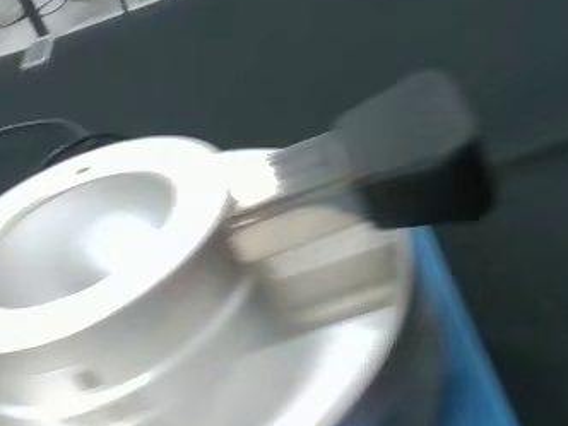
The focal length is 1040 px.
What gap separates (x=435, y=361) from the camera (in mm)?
249

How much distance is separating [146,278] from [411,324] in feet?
0.207

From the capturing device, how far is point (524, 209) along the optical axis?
396 millimetres

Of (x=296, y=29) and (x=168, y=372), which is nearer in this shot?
(x=168, y=372)

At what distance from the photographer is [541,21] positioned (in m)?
0.511

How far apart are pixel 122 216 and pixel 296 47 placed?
1.129ft

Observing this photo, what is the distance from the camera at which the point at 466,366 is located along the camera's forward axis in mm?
257

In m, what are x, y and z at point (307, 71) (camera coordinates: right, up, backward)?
(0.012, 0.076, -0.556)

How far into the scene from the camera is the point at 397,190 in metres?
0.224

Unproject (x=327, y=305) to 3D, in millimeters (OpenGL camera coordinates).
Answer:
(10, -21, -236)

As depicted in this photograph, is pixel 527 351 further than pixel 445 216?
Yes

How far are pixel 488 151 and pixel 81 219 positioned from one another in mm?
223

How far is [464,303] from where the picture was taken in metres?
0.364

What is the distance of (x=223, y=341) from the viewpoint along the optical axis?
0.227m

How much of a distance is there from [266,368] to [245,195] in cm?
3.9

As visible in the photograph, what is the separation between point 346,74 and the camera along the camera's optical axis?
536mm

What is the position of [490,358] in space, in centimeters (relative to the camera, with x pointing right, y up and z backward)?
(6.6, -4.6, -33.9)

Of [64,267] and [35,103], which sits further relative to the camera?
[35,103]

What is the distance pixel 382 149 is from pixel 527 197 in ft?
0.606

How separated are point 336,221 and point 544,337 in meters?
0.130

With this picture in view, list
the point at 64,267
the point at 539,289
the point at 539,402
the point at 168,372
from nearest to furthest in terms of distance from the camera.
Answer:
1. the point at 168,372
2. the point at 64,267
3. the point at 539,402
4. the point at 539,289

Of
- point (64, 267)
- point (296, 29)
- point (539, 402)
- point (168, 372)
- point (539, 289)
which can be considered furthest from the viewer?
point (296, 29)

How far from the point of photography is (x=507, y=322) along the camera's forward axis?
35.0 centimetres
